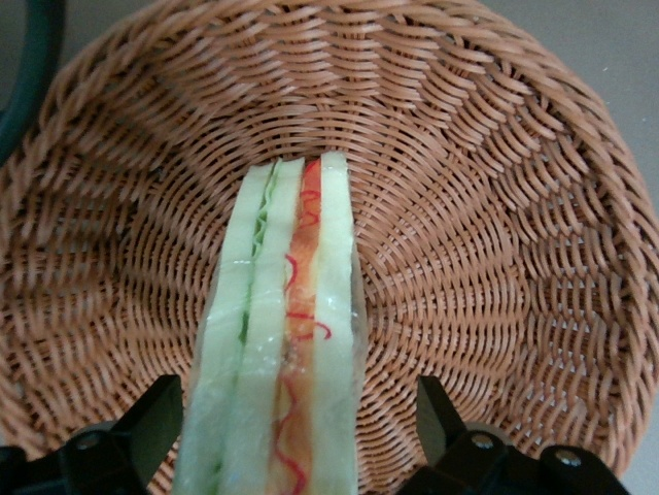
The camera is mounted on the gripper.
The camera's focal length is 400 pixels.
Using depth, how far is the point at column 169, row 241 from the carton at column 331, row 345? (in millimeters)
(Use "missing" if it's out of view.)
missing

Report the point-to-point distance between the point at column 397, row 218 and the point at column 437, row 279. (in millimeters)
Approximately 37 millimetres.

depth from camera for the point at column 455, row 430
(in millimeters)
The camera is 112 millimetres from the point at column 455, row 430.

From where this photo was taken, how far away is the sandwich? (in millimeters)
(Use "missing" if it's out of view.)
127 millimetres or so.

